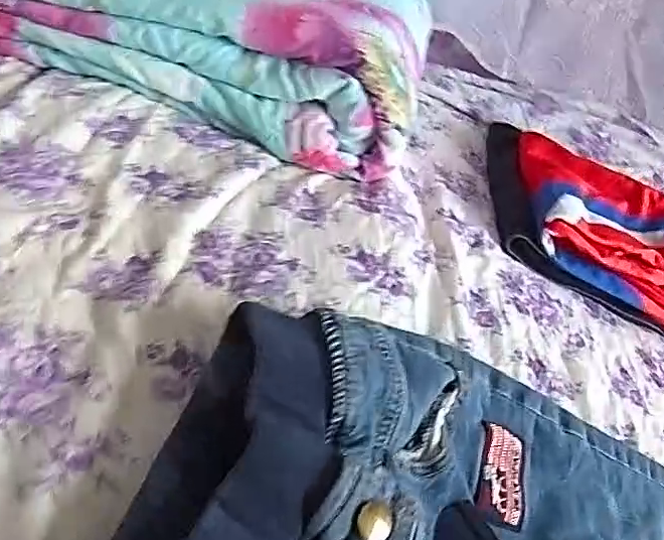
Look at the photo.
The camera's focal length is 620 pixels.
**Which is farther from the spot the photo was taken from, the purple-flowered bedspread near (x=12, y=249) or the folded floral blanket near (x=213, y=37)?**
folded floral blanket

**Distance from the purple-flowered bedspread near (x=12, y=249) to the point at (x=286, y=178)? I need it in inches. Digits only.**
8.9

**quick check: the point at (x=509, y=470) or the point at (x=61, y=42) closer to cam?**
point at (x=509, y=470)

**How far apart, point to point, are the folded floral blanket near (x=213, y=37) and the point at (x=509, y=470)? I need it in inches. Digits only.**
15.4

**Guess how far the point at (x=373, y=359) is from the lens. I need it in inches. Digits only.**
11.8

**Say the depth of the point at (x=573, y=83). I need it in inches. Digits only.**
32.6

**The point at (x=286, y=178) or the point at (x=551, y=451), which one's closer?**
point at (x=551, y=451)

**What's the z-distance of the point at (x=153, y=78) from the camera? I need it in inches. Digits only.**
19.1

